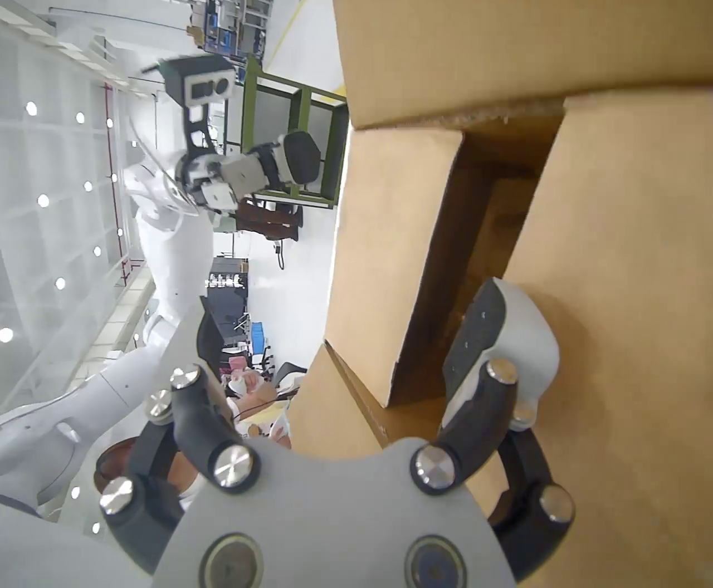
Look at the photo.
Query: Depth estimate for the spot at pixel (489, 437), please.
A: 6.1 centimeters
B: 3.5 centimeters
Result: A
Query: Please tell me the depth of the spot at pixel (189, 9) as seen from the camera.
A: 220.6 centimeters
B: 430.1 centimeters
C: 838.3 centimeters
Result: B
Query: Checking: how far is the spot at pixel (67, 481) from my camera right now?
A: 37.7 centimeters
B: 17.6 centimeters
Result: A
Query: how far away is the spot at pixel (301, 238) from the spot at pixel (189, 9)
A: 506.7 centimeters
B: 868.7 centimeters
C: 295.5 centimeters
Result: A
